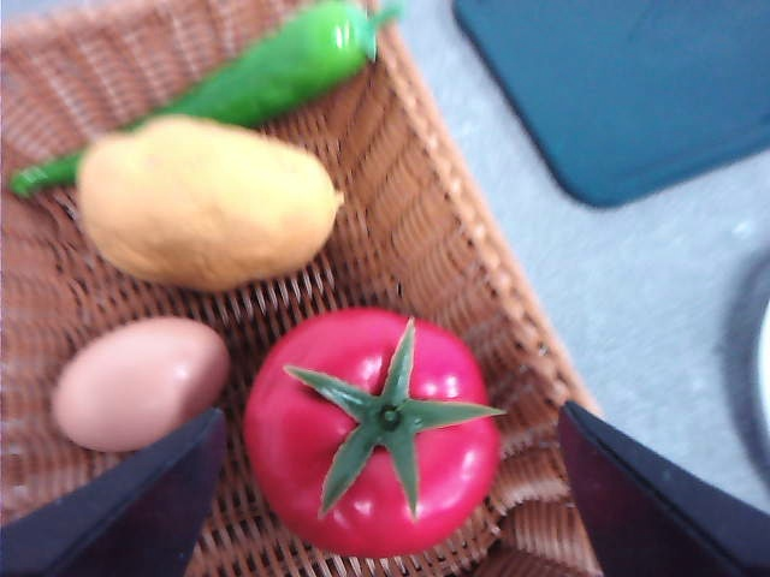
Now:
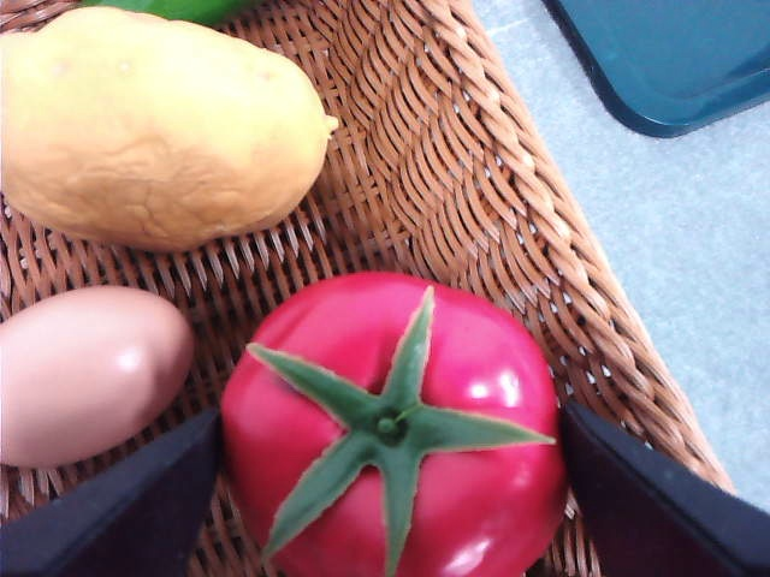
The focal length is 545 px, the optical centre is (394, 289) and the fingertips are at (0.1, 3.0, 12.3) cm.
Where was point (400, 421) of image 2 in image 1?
[397, 412]
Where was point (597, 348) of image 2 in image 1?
[530, 365]
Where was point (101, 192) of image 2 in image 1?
[175, 249]
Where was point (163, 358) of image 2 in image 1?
[207, 370]
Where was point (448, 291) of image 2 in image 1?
[425, 323]
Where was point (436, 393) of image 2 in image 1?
[419, 392]
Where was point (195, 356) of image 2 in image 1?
[229, 370]
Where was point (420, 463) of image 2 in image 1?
[414, 439]
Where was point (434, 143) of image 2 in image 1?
[416, 216]
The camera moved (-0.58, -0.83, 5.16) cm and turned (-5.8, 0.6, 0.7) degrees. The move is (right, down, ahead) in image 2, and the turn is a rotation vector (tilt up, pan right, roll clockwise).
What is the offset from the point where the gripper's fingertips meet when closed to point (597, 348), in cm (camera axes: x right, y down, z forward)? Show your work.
In image 1: (530, 365)
Lens distortion: small
With the camera's turn undone = (530, 365) rotated by (5.8, -0.6, -0.7) degrees = (523, 308)
Parallax in x = 523 - 597 = -74 px
Pixels from centre = 523 - 394 = 129 px
Depth = (focal length × move right - pixels from centre × move ahead) / parallax = (545 × (-0.58) - 129 × 5.16) / (-74) = (-316.1 - 665.64) / (-74) = -981.74 / (-74) = 13.3 cm
Right of the camera = (x - centre x) × depth / focal length = (597 - 394) × 13.3 / 545 = 5.0 cm
Down from the camera = (y - centre y) × depth / focal length = (348 - 289) × 13.3 / 545 = 1.4 cm
Offset = (right, down, depth) - fingertips = (5.0, 1.4, 13.3) - (0.1, 3.0, 12.3) = (4.9, -1.6, 1.0) cm
Between the fingers? maybe
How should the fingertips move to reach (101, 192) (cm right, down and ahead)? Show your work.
In image 1: (175, 249)
Lens distortion: small
With the camera's turn undone = (175, 249) rotated by (5.8, -0.6, -0.7) degrees = (165, 195)
Parallax in x = 165 - 101 = 64 px
Pixels from centre = 165 - 394 = -229 px
Depth = (focal length × move right - pixels from centre × move ahead) / parallax = (545 × (-0.58) - (-229) × 5.16) / 64 = (-316.1 - (-1181.64)) / 64 = 865.54 / 64 = 13.5 cm
Right of the camera = (x - centre x) × depth / focal length = (101 - 394) × 13.5 / 545 = -7.3 cm
Down from the camera = (y - centre y) × depth / focal length = (192 - 289) × 13.5 / 545 = -2.4 cm
Offset = (right, down, depth) - fingertips = (-7.3, -2.4, 13.5) - (0.1, 3.0, 12.3) = (-7.4, -5.4, 1.2) cm
Between the fingers? no
